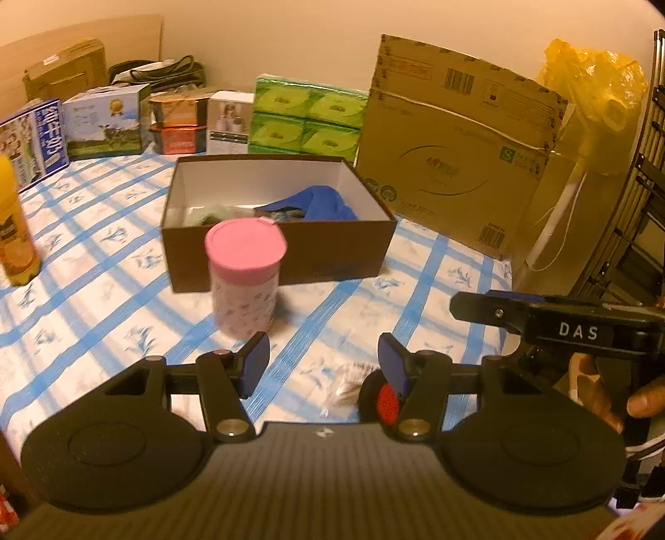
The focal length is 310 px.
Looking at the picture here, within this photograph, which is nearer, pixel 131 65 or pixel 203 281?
pixel 203 281

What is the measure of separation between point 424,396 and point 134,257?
1.670 ft

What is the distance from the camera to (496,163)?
0.509 metres

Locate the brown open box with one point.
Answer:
[283, 258]

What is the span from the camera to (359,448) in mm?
54

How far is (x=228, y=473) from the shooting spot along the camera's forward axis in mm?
45

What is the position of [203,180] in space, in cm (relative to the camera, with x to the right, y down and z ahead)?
(-23.2, -16.0, 54.3)

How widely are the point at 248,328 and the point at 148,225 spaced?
31.8cm

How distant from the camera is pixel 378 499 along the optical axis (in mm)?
41

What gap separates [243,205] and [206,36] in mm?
1240

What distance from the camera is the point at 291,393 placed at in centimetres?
33.6

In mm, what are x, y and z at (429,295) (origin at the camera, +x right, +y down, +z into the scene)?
(176, 53, 501)

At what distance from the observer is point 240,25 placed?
1069 mm

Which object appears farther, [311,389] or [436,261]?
[436,261]

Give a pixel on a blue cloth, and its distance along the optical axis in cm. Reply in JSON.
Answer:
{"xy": [324, 204], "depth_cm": 53.8}

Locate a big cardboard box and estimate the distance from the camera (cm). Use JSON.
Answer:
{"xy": [453, 154], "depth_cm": 54.6}

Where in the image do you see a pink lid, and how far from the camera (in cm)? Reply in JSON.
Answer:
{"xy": [245, 274], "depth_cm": 30.4}

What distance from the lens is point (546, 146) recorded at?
438 millimetres

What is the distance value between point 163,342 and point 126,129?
684 millimetres

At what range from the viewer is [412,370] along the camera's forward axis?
0.297 feet

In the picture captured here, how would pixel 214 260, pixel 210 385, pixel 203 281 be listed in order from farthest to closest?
pixel 203 281 → pixel 214 260 → pixel 210 385
